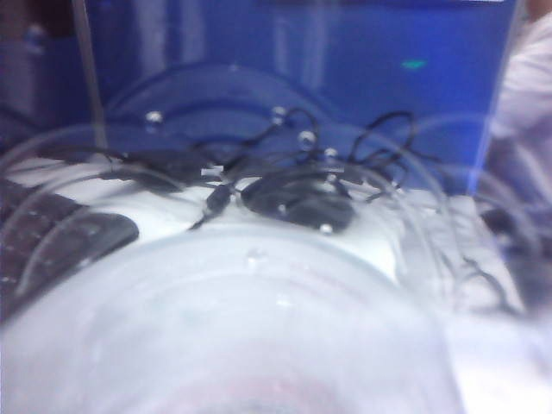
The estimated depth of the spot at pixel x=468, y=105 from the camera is fifty-one centimetres.
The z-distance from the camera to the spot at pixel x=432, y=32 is forty-eight centimetres.
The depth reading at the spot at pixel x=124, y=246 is twenty-nine centimetres.
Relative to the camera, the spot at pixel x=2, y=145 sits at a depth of forty-nine centimetres.
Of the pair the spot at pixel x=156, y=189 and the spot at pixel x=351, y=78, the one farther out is the spot at pixel x=351, y=78.
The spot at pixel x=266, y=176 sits thirty-five centimetres from the camera.
